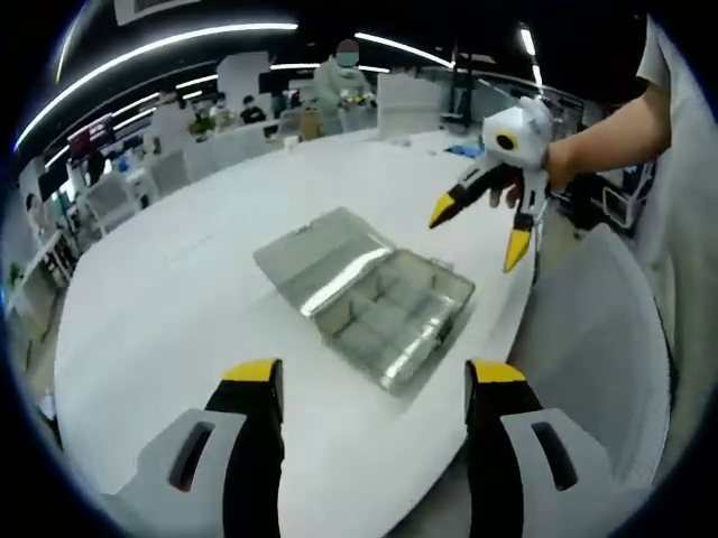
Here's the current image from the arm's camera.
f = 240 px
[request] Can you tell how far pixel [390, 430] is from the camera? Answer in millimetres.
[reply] 187
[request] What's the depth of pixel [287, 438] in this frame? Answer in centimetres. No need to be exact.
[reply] 17
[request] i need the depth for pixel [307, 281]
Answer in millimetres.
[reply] 285
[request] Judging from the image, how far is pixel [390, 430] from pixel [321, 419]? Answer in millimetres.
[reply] 69
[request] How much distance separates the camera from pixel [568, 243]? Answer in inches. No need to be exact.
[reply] 69
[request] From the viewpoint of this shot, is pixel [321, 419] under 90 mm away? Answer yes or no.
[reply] no
